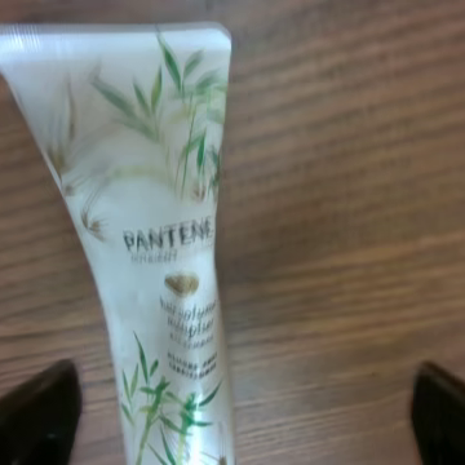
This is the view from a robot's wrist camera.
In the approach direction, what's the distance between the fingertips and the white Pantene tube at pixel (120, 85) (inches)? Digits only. 2.5
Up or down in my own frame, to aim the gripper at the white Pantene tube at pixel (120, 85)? up
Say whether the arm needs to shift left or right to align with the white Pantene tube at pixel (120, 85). left
